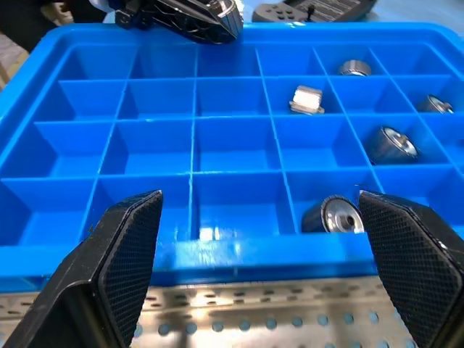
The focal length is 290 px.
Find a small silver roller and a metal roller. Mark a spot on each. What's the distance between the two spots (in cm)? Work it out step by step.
Small silver roller: at (351, 68), depth ≈ 24.8 cm
Metal roller: at (336, 215), depth ≈ 15.7 cm
Difference in the image plane ≈ 12.6 cm
Depth difference = 24.8 − 15.7 = 9.1 cm
Distance = √(difference in the image plane² + depth difference²) = √(12.6² + 9.1²) = 15.5 cm
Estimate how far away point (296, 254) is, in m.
0.120
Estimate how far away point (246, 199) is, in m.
0.188
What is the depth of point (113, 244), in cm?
6.6
